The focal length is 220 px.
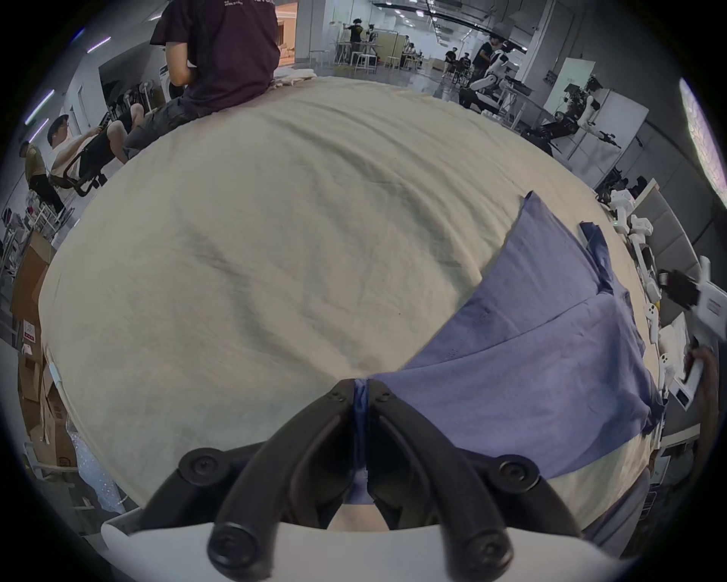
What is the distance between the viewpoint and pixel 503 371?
148 millimetres

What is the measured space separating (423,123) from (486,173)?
0.187 metres

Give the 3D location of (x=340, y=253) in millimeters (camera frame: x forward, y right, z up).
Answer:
(172, -19, 31)

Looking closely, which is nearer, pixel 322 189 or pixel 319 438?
pixel 319 438

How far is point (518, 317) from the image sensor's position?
0.169 m

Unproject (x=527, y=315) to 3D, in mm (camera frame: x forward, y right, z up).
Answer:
(172, 162, -23)

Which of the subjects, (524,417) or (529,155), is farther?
(529,155)

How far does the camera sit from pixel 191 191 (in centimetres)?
19.0

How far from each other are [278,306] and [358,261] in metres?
0.072

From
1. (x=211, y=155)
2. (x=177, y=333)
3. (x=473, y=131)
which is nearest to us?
(x=177, y=333)

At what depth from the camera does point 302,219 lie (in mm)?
184

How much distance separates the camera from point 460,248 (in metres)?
0.191

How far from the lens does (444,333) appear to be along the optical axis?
0.503 feet

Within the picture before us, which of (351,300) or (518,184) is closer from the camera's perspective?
(351,300)

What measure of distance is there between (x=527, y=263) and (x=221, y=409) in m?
0.319

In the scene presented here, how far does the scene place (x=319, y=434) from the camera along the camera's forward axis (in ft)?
0.211

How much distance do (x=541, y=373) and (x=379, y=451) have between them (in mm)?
183

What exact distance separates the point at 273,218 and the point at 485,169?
341 mm

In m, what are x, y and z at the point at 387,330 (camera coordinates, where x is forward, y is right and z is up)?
(0.149, 0.017, -0.027)

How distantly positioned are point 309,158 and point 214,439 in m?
0.299

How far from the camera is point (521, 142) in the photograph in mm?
494

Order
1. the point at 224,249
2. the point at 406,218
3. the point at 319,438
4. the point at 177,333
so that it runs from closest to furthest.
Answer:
the point at 319,438 < the point at 177,333 < the point at 224,249 < the point at 406,218

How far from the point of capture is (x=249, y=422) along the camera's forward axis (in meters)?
0.109
